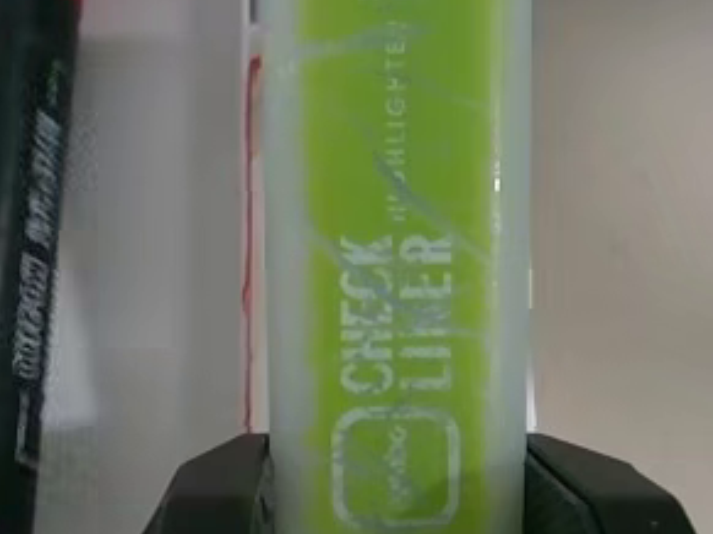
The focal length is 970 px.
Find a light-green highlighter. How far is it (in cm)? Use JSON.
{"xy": [395, 366], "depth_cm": 8.7}
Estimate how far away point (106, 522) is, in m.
0.135
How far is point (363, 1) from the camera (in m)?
0.085
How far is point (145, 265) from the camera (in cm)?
14.7
